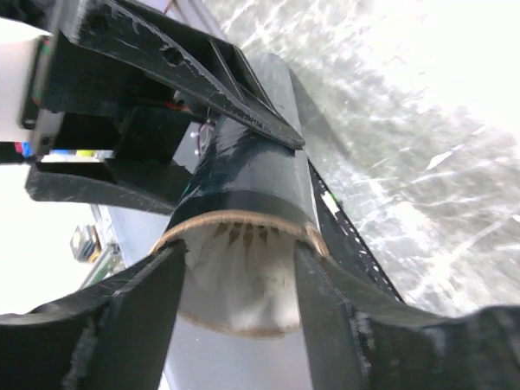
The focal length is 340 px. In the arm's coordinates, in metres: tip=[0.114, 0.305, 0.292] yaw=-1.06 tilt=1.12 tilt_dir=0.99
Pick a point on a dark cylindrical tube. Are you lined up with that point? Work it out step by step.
Dark cylindrical tube: at (244, 211)
Going straight down, the gripper lands at: (258, 246)
Offset right in the image ≈ 0.028 m, ignoring height (the point only appears left of the landing spot because of the viewpoint)
Offset up in the image ≈ 0.014 m
Image right, in the arm's axes = (cos(yaw), sin(yaw)) = (cos(-1.06), sin(-1.06)) = (0.489, -0.872)
Image up, in the arm's axes = (-sin(yaw), cos(yaw)) = (0.872, 0.489)
Move = offset right × image right + offset up × image up = 0.028 × (0.489, -0.872) + 0.014 × (0.872, 0.489) = (0.026, -0.018) m
Target = tip + move = (0.114, 0.305) + (0.026, -0.018) = (0.140, 0.287) m
Length of the move = √(0.026² + (-0.018)²) = 0.032 m
Lined up (within 0.02 m)? 0.032 ≥ 0.02, so no
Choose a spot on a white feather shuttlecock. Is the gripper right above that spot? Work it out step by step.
White feather shuttlecock: at (240, 290)
Going straight down, the gripper lands at: (258, 246)
Offset right in the image ≈ 0.000 m
Offset up in the image ≈ -0.019 m
Image right, in the arm's axes = (cos(yaw), sin(yaw)) = (cos(-1.06), sin(-1.06)) = (0.489, -0.872)
Image up, in the arm's axes = (-sin(yaw), cos(yaw)) = (0.872, 0.489)
Move = offset right × image right + offset up × image up = 0.000 × (0.489, -0.872) + (-0.019) × (0.872, 0.489) = (-0.017, -0.009) m
Target = tip + move = (0.114, 0.305) + (-0.017, -0.009) = (0.097, 0.296) m
Length of the move = √((-0.017)² + (-0.009)²) = 0.019 m
Lined up (within 0.02 m)? 0.019 < 0.02, so yes
